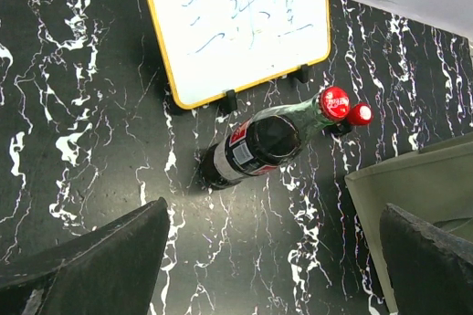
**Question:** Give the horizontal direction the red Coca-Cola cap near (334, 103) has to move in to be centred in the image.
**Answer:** Left

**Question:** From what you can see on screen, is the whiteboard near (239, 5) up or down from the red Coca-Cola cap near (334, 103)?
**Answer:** Up

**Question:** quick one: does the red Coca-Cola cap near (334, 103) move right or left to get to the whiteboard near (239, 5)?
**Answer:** Left

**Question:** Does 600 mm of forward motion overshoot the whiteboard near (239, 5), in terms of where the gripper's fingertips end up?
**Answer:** Yes

